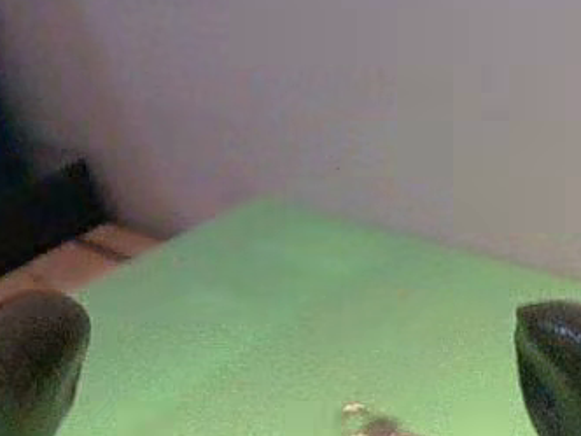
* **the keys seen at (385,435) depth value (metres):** 0.438
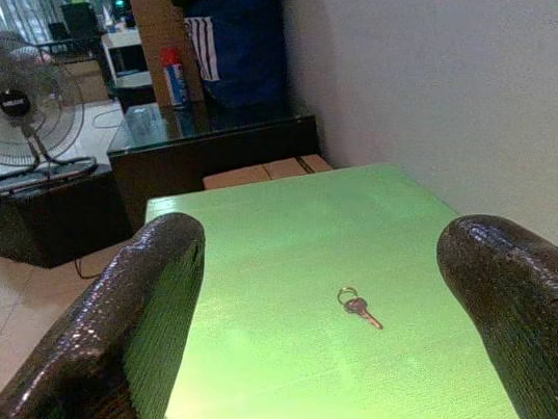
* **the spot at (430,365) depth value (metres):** 0.362
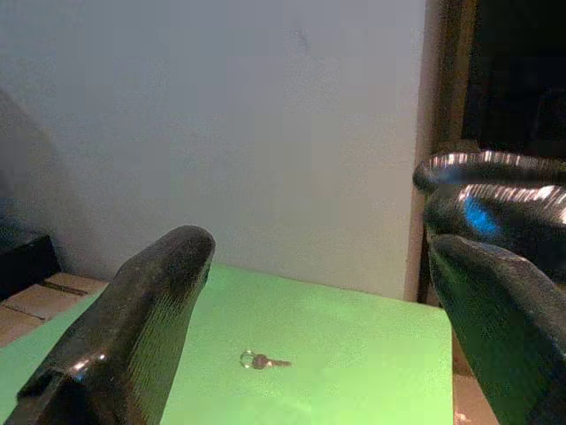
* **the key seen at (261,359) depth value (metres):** 0.477
